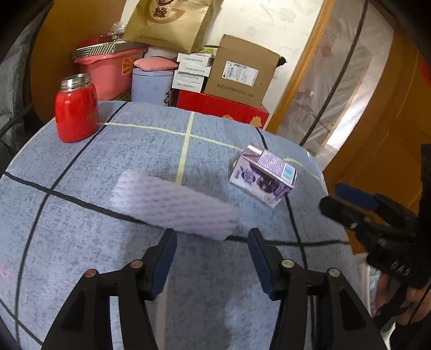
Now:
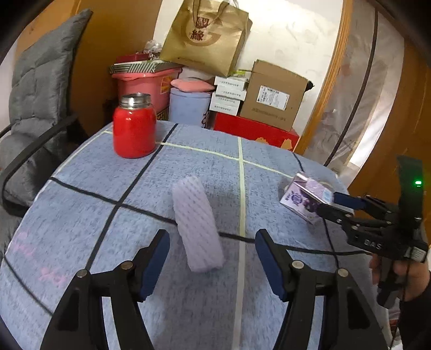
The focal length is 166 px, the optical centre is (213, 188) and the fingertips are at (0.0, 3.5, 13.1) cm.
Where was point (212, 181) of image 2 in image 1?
[146, 159]
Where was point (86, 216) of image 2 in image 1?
[24, 207]
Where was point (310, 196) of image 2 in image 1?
[264, 173]
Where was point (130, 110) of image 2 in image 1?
[69, 92]
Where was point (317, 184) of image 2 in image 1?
[275, 159]
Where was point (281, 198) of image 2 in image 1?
[230, 176]
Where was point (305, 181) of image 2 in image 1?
[258, 155]
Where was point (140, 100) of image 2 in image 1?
[78, 80]
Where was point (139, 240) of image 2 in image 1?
[62, 229]
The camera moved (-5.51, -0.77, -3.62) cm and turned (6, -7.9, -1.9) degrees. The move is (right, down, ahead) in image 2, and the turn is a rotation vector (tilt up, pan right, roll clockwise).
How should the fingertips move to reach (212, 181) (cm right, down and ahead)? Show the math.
Match in image 1: (146, 159)
Lens distortion: too large to triangulate
Depth: about 25.1 cm
Right of the camera = (x - centre x) * depth / focal length = (212 - 213) * 25.1 / 166 = -0.2 cm
Down from the camera = (y - centre y) * depth / focal length = (181 - 188) * 25.1 / 166 = -1.1 cm
From the fingertips = (right, down, depth) - fingertips = (-0.2, -1.1, 25.1) - (0.0, 3.5, 13.1) = (-0.2, -4.6, 12.0) cm
Is that point where the fingertips would close? no
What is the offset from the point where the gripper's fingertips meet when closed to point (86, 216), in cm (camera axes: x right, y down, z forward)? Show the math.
Match in image 1: (24, 207)
Lens distortion: too large to triangulate
Depth: about 15.7 cm
Right of the camera: about -15.6 cm
Down from the camera: about 3.4 cm
From the fingertips = (right, down, depth) - fingertips = (-15.6, 3.4, 15.7) - (0.0, 3.5, 13.1) = (-15.6, -0.1, 2.6) cm
Is that point where the fingertips would close? no
